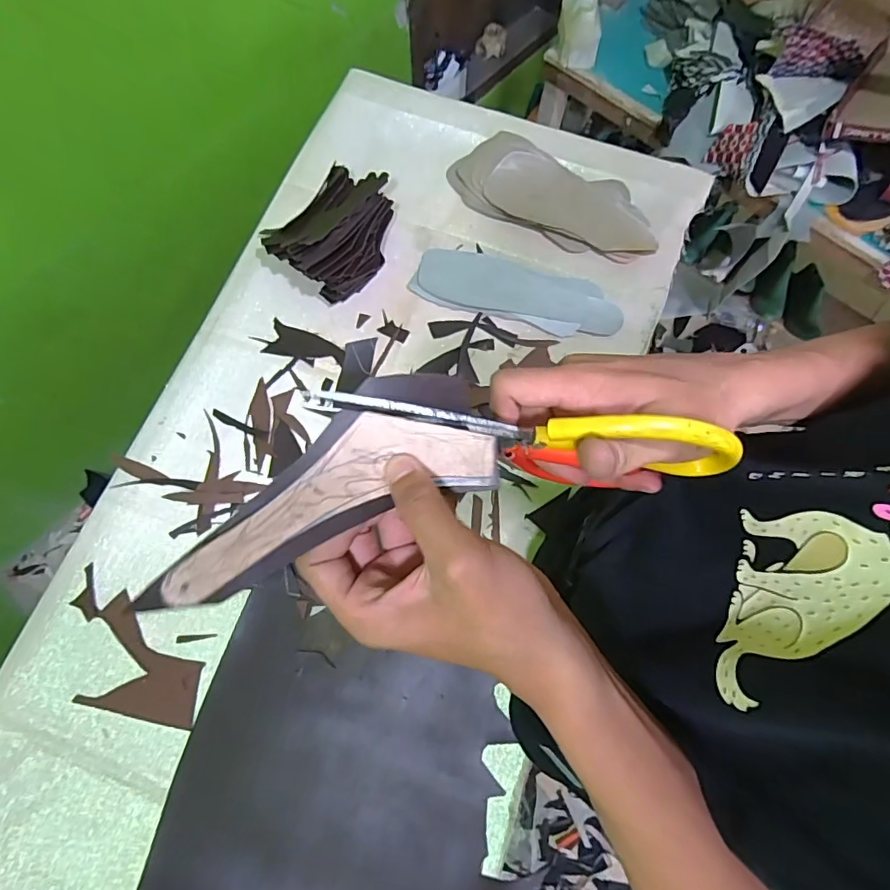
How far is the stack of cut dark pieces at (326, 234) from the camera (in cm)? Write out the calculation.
Edges: (289, 264), (388, 174)
Actual size ~ 18.7 cm
Apparent size = sqrt((388 - 289)**2 + (264 - 174)**2) = 134 px
Focal length ~ 520 px
Distance from the camera = focal length * actual size / apparent size = 520 * 18.7 / 134 = 72.6 cm
